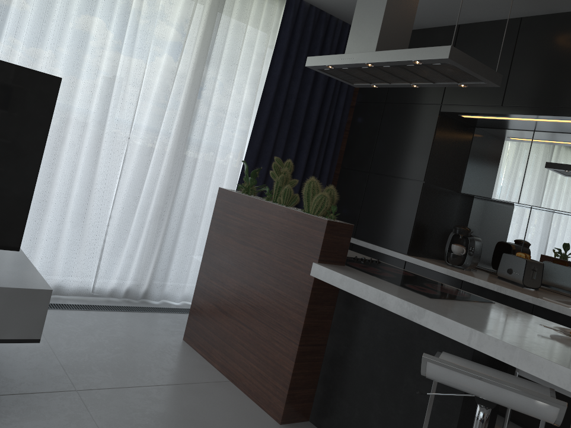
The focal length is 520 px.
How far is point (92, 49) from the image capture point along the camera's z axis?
3365mm

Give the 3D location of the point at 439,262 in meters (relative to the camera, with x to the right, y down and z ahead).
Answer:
(1.17, 0.36, 4.00)

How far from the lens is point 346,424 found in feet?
7.93

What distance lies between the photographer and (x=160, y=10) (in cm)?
354

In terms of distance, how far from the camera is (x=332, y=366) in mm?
2532

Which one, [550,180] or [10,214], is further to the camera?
[550,180]

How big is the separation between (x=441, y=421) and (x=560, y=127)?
2331mm

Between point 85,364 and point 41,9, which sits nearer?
point 85,364

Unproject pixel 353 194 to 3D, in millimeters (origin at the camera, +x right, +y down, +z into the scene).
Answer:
(578, -166, 4476)

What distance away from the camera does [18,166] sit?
6.63 feet

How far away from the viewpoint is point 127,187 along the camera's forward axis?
12.1 ft

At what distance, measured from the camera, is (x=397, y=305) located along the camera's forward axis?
2023 millimetres

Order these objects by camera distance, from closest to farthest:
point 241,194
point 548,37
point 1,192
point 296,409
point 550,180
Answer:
point 1,192, point 296,409, point 241,194, point 548,37, point 550,180

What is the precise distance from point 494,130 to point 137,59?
272 cm

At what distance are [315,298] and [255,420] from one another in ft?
2.01

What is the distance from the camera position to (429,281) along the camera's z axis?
268 cm

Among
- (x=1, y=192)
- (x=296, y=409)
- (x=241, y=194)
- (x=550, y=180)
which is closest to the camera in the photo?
(x=1, y=192)

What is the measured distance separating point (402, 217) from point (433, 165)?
463 mm

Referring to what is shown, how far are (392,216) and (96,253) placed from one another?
220cm

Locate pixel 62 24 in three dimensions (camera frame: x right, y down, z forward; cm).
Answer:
(-139, -118, 318)

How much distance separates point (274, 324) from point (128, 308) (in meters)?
1.46

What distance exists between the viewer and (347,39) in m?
4.50

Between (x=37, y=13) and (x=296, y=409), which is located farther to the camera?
(x=37, y=13)
